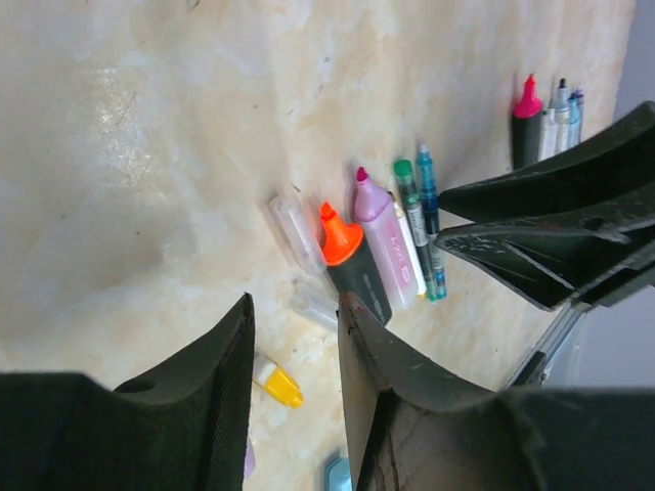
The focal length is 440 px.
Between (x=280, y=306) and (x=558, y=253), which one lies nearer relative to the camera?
(x=280, y=306)

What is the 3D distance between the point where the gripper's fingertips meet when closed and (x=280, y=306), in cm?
6.4

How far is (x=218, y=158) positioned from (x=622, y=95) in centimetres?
61.1

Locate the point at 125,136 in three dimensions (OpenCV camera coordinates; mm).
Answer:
(-64, -34, 135)

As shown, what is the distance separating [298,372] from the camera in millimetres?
234

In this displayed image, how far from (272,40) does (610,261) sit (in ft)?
0.658

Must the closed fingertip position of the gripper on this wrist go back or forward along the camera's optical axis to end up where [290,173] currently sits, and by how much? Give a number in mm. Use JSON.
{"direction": "forward", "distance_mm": 42}

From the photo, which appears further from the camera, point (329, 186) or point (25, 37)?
point (329, 186)

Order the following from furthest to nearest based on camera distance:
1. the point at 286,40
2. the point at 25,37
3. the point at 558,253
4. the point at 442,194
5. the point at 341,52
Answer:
the point at 442,194 → the point at 558,253 → the point at 341,52 → the point at 286,40 → the point at 25,37

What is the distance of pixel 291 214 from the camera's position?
19.6cm

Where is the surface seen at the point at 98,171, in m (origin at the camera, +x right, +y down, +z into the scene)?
(-0.071, -0.023, 0.132)

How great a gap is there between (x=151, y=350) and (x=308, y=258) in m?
0.080

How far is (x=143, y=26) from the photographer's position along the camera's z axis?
0.428ft

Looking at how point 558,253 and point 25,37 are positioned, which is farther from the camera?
point 558,253

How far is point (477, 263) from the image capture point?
0.891 feet

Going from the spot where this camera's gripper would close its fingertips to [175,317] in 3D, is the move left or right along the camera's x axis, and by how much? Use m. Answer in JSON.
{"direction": "left", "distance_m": 0.049}

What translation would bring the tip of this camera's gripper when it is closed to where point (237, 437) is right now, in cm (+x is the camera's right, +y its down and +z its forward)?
(-1.0, 2.3, -5.3)

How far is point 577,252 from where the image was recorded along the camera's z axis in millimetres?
250

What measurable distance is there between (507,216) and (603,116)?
347mm

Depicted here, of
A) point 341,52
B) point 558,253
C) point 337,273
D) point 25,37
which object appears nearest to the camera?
point 25,37

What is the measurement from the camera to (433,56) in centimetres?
24.7

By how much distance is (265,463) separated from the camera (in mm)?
235

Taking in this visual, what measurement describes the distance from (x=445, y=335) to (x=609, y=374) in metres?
0.607

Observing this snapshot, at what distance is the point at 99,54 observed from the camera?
4.87 inches

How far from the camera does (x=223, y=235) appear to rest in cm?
17.4

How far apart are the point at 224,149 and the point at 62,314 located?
0.259 ft

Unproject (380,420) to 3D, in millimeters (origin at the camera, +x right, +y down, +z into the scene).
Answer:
(8, 28, 70)
